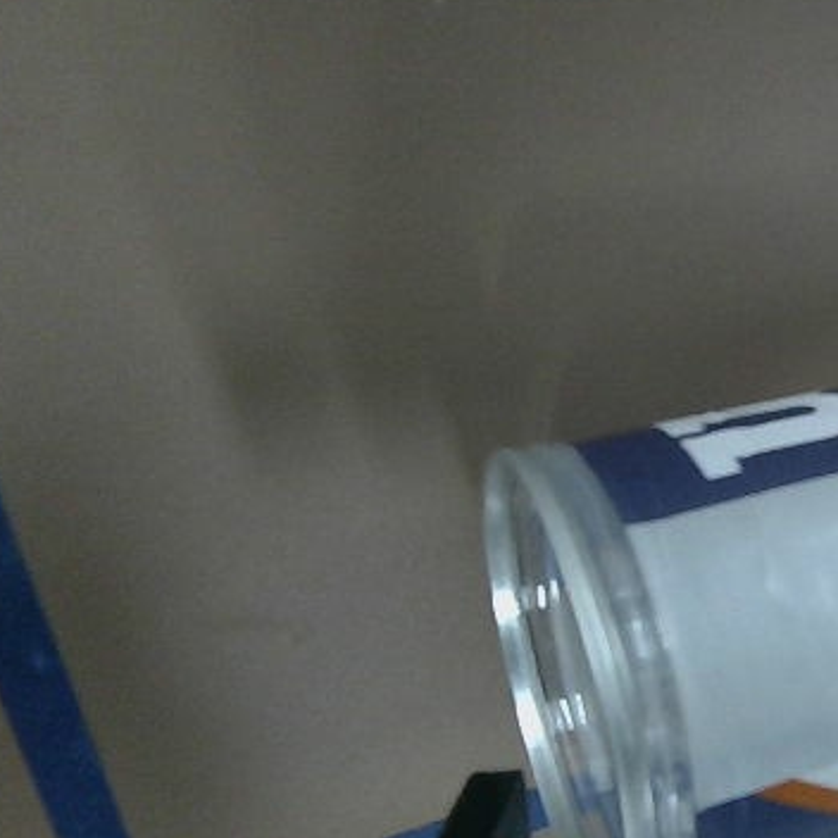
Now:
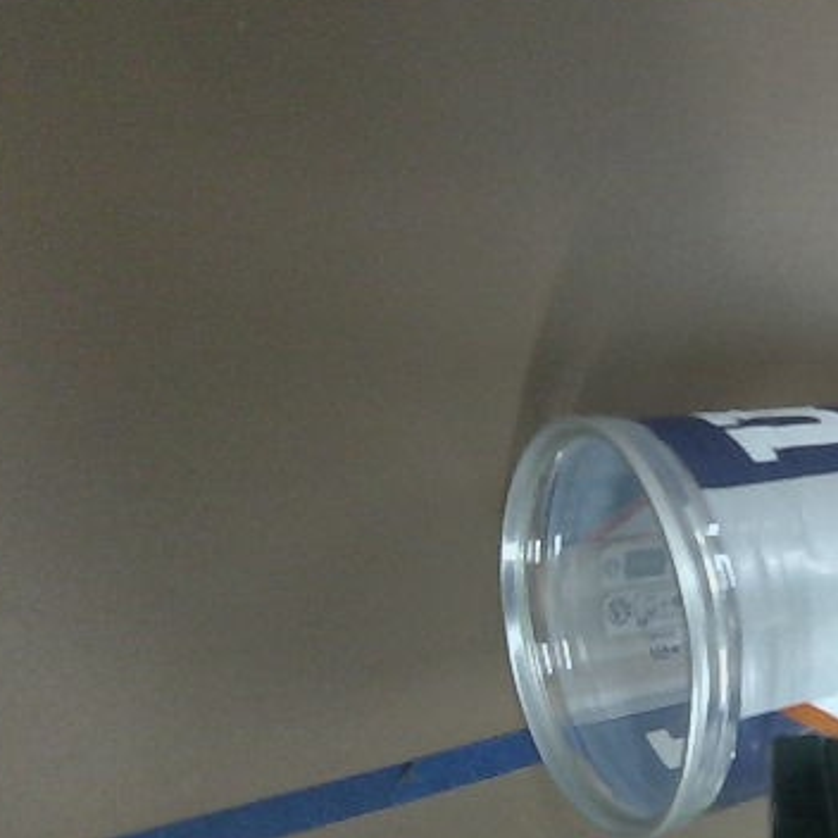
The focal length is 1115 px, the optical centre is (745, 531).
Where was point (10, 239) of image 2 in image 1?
[231, 269]
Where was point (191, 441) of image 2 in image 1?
[422, 449]
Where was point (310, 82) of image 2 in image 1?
[495, 61]
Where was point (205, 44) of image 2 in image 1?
[388, 39]
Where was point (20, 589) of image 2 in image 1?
[283, 610]
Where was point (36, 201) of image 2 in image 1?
[249, 227]
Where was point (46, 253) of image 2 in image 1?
[265, 279]
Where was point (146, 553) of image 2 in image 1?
[393, 564]
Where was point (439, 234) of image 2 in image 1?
[641, 203]
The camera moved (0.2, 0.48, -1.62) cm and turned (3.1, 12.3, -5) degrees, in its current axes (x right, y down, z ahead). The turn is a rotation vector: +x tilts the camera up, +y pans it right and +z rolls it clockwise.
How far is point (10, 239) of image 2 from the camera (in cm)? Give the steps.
Match in image 1: (231, 269)
Lens distortion: small
With the camera's turn undone = (231, 269) rotated by (-3.1, -12.3, 5) degrees = (-60, 241)
Shift in x = -60 - 10 = -70 px
Pixels from centre = -60 - 745 = -805 px
Depth = (focal length × move right - pixels from centre × move ahead) / shift = (1115 × 0.2 - (-805) × (-1.62)) / (-70) = (223 - 1304.1) / (-70) = -1081.1 / (-70) = 15.4 cm
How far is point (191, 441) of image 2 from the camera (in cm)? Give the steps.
Match in image 1: (422, 449)
Lens distortion: small
With the camera's turn undone = (422, 449) rotated by (-3.1, -12.3, 5) degrees = (149, 464)
Shift in x = 149 - 191 = -42 px
Pixels from centre = 149 - 745 = -596 px
Depth = (focal length × move right - pixels from centre × move ahead) / shift = (1115 × 0.2 - (-596) × (-1.62)) / (-42) = (223 - 965.52) / (-42) = -742.52 / (-42) = 17.7 cm
